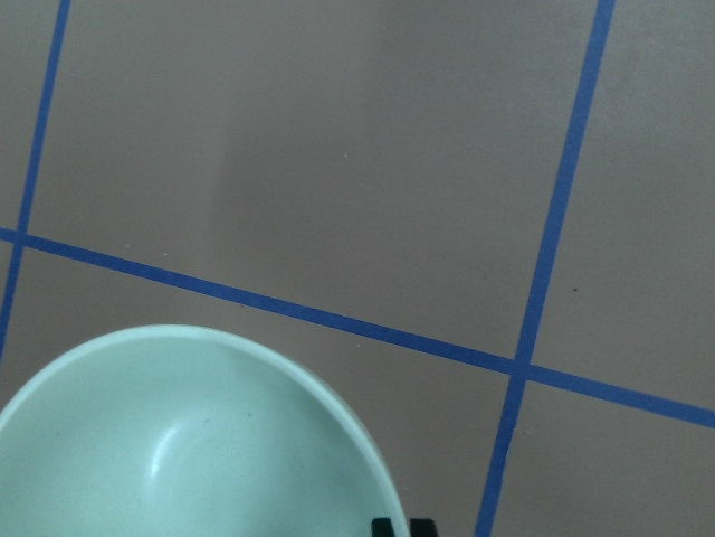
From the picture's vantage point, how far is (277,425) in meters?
0.186

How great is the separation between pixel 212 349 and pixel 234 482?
0.050 m

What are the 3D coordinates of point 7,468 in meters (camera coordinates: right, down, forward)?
(-0.117, 0.067, 0.170)

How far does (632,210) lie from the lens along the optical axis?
1.021 ft

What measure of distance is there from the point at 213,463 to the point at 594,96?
0.970ft

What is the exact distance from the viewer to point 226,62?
0.375 meters

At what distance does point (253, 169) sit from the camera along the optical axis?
36.8 centimetres

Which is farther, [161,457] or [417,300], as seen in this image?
[417,300]

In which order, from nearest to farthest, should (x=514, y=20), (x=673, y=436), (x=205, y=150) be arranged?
1. (x=673, y=436)
2. (x=514, y=20)
3. (x=205, y=150)

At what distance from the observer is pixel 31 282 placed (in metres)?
0.409

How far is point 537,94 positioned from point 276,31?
7.31 inches

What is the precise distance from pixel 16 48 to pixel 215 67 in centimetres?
18.1

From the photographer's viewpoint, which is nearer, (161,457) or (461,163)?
(161,457)

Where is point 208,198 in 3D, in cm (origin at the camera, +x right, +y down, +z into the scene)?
(-10.9, -5.0, 37.6)

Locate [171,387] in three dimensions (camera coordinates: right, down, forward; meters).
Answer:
(-0.066, 0.043, 0.183)

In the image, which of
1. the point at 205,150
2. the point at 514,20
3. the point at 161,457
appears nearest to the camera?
the point at 161,457

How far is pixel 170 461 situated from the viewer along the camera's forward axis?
0.614 feet

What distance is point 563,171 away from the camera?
1.051 feet

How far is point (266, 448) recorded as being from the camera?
186 millimetres

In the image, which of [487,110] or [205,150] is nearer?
[487,110]

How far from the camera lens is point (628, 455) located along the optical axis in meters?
0.310

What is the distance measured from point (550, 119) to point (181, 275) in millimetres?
275

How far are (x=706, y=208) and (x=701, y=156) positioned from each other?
31 mm
